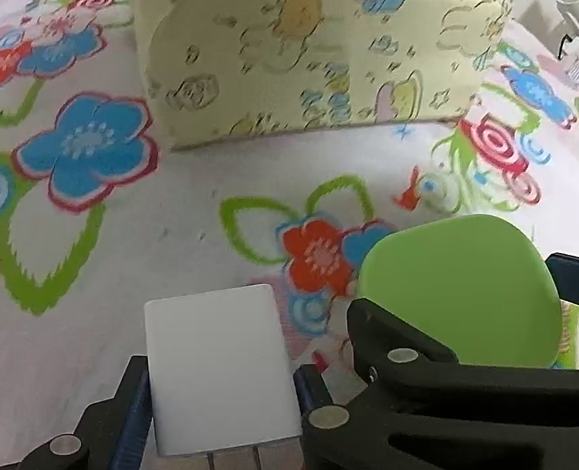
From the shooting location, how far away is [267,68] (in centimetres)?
17.7

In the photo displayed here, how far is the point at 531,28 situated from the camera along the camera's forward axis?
724 mm

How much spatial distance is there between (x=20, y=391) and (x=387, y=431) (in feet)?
0.465

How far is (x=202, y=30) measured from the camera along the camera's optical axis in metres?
0.149

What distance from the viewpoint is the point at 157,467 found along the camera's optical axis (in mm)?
124

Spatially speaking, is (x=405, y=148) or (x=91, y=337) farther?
(x=405, y=148)

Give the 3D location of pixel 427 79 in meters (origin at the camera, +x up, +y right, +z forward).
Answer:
(0.087, 0.080, 0.211)

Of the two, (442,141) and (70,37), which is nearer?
(442,141)

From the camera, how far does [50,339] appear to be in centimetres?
14.3

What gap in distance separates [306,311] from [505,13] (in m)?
0.196

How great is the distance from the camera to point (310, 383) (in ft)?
0.326

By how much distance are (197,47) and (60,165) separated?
0.102 metres

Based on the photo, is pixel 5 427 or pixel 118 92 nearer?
pixel 5 427

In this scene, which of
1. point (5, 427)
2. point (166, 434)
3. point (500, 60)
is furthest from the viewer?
point (500, 60)

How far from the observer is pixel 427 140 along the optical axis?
0.240 metres

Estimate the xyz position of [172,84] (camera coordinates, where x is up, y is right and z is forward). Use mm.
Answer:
(67, -49, 167)

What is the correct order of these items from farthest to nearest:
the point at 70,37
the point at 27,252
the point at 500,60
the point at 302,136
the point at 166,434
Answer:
1. the point at 500,60
2. the point at 70,37
3. the point at 302,136
4. the point at 27,252
5. the point at 166,434

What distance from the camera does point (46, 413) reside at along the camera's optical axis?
0.414ft

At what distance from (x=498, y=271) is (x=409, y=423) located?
100 millimetres

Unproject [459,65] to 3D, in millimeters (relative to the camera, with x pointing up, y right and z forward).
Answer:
(98, 101, 209)

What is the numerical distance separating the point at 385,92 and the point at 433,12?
0.178ft

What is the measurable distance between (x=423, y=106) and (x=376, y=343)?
17.0cm

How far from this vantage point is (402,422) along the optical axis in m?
0.068
